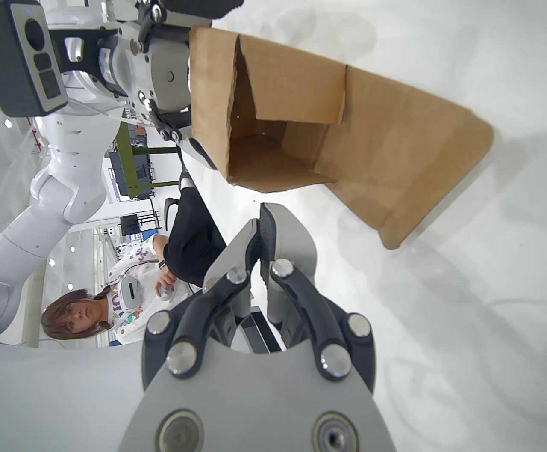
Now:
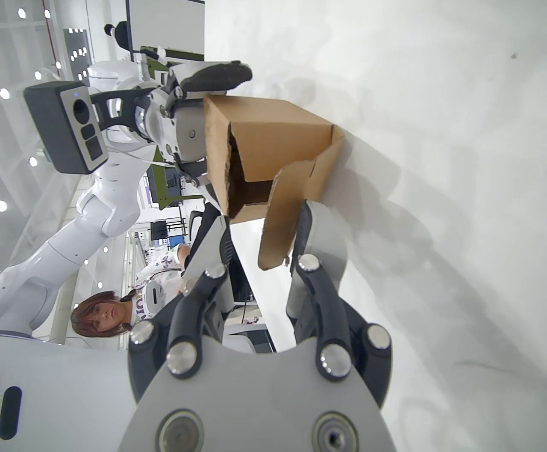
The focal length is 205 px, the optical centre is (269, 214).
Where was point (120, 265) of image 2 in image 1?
[90, 264]
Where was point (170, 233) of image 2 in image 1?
[142, 228]
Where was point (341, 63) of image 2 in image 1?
out of view
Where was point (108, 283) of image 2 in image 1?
[79, 283]
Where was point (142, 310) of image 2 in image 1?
[119, 307]
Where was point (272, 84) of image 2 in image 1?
[261, 25]
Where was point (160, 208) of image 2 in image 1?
[130, 199]
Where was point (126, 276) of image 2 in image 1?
[97, 275]
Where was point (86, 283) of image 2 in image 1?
[55, 286]
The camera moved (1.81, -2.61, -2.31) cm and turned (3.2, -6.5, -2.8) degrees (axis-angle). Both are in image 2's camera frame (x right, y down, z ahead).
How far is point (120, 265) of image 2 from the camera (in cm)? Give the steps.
Same point in image 1: (90, 264)
Lens distortion: too large to triangulate
Depth ≈ 510.1 cm
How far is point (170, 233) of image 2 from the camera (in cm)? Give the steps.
Same point in image 1: (142, 228)
Lens distortion: small
Corrected for the turn = (142, 228) rotated by (-3.2, 6.5, 2.8) degrees = (171, 233)
Disparity in x = 171 - 170 = 1 px, too small to triangulate
Depth ≈ 560.2 cm
